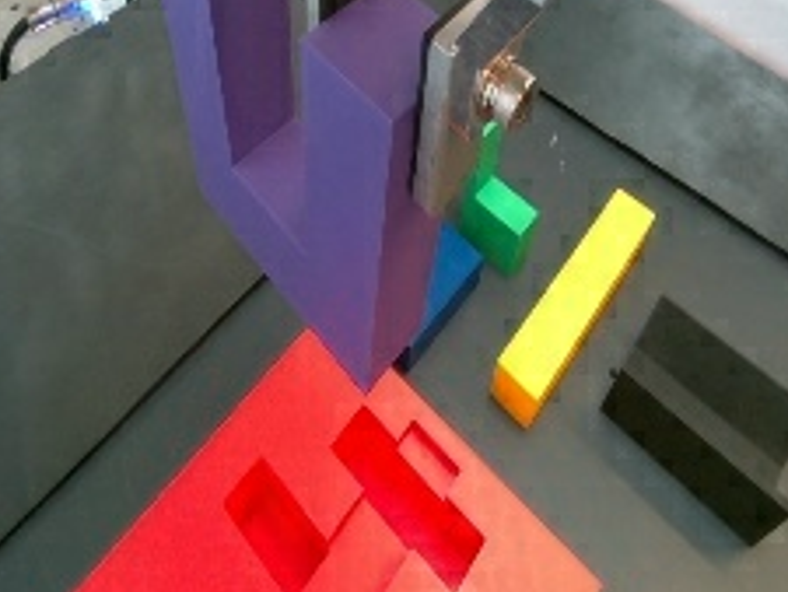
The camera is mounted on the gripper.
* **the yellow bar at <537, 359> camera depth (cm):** 42.3
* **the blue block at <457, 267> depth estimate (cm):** 47.6
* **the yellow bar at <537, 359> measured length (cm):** 20.0
